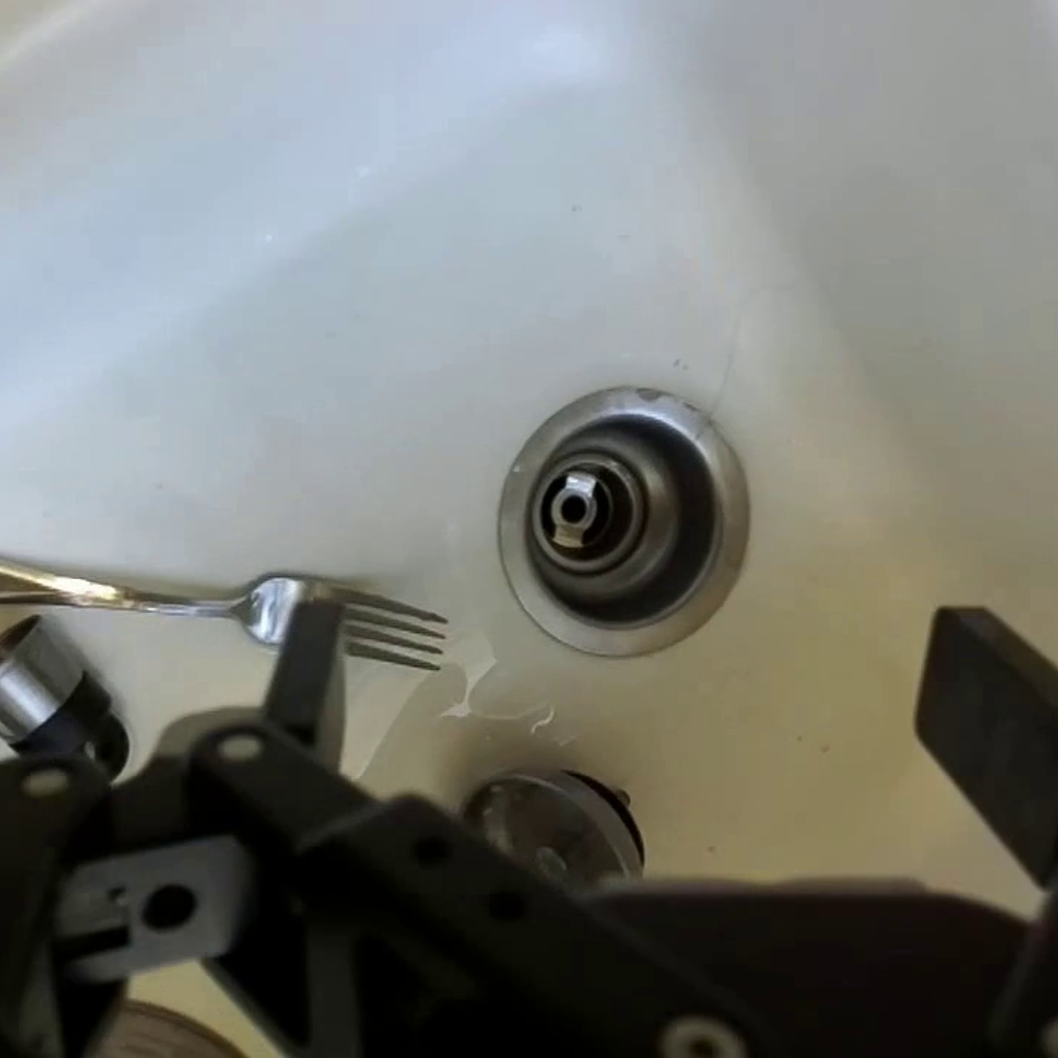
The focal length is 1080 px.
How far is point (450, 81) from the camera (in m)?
0.39
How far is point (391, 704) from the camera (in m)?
0.43
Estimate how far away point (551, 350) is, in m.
0.42
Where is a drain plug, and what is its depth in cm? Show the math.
Position in the image: (625, 490)
Edge pixels: (623, 388), (623, 654)
Size in the image = 654 - 388 = 266 px
Real size ≈ 11.1 cm
Distance from the camera = focal length * real size / size in the image = 1080 * 11.1 / 266 = 45.1 cm
